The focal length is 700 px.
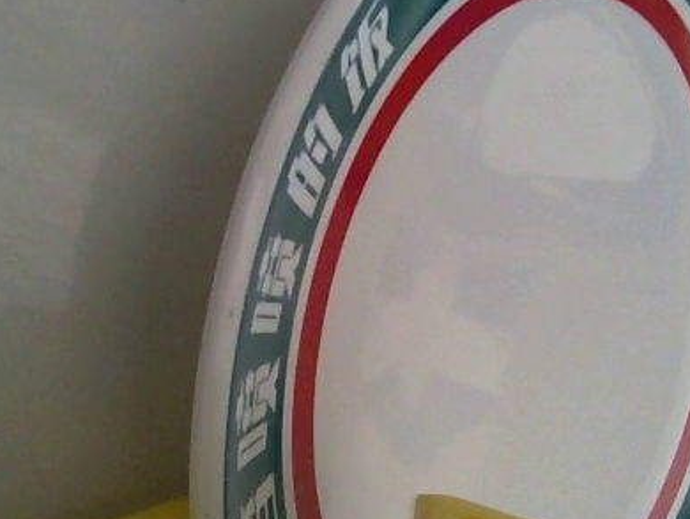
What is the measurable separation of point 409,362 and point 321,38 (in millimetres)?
57

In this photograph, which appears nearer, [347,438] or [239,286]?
[239,286]

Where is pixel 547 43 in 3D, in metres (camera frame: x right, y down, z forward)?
(0.035, -0.037, 0.122)

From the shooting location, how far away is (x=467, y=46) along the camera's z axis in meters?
0.107

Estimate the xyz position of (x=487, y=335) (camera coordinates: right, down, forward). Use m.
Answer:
(0.025, 0.013, 0.124)

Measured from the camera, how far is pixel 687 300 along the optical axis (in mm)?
171

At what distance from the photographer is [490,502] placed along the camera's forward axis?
0.132 m

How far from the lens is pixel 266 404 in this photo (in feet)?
0.250

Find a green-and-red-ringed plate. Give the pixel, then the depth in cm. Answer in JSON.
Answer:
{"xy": [513, 254], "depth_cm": 12.6}

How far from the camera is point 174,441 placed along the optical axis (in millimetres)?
91

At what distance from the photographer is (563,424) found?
5.71 inches

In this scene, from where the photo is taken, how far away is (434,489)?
11.9cm

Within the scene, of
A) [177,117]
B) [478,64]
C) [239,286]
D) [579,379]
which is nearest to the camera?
[239,286]

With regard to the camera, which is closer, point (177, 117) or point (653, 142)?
point (177, 117)

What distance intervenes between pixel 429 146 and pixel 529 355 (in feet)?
0.164

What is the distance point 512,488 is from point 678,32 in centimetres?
9.6

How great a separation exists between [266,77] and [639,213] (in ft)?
0.312

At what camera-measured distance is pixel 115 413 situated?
8.5cm
